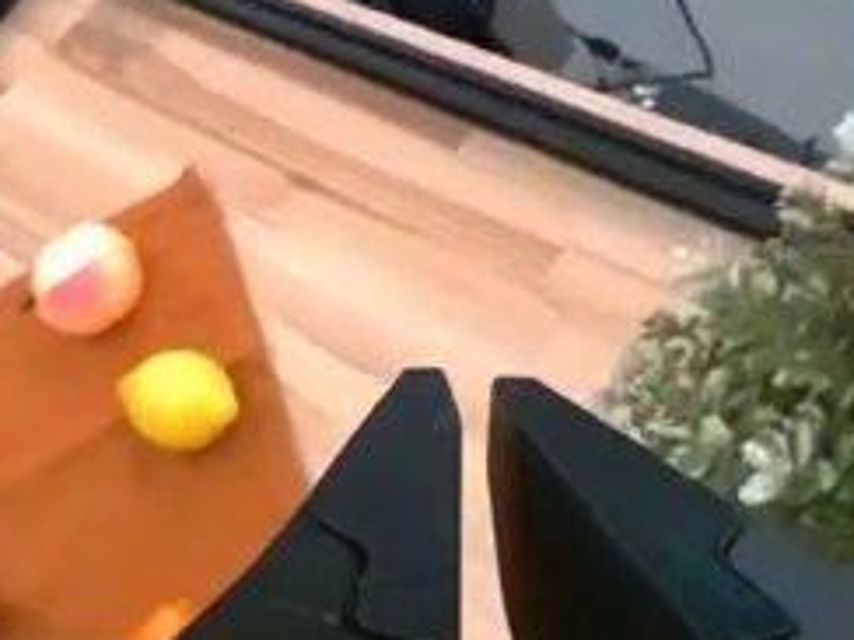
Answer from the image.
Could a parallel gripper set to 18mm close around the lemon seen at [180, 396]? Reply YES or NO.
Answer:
NO.
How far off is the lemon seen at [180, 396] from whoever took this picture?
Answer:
Approximately 49.0cm.
